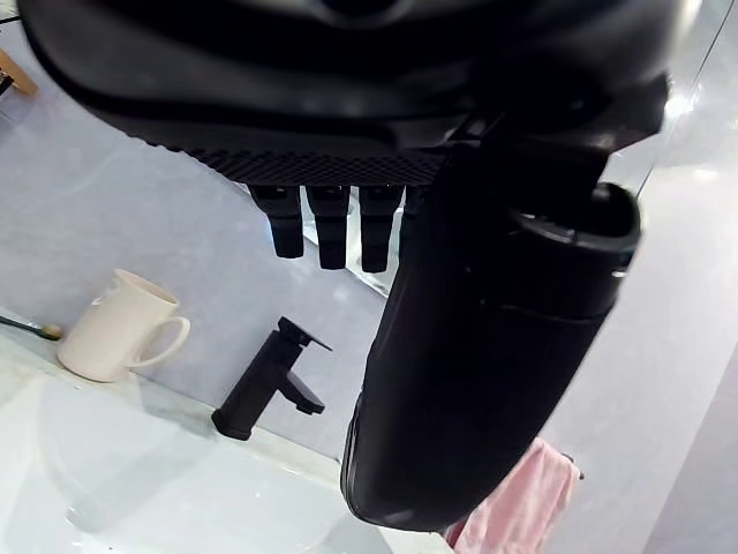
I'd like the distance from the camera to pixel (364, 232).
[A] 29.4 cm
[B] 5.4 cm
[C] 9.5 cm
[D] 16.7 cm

[D]

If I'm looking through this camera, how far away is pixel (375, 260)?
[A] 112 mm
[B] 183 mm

[B]

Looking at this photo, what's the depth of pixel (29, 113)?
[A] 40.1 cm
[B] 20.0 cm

[A]

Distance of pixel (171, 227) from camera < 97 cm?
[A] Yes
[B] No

[A]

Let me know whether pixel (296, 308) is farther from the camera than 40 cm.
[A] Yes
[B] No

[A]

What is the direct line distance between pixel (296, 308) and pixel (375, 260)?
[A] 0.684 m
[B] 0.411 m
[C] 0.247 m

[B]

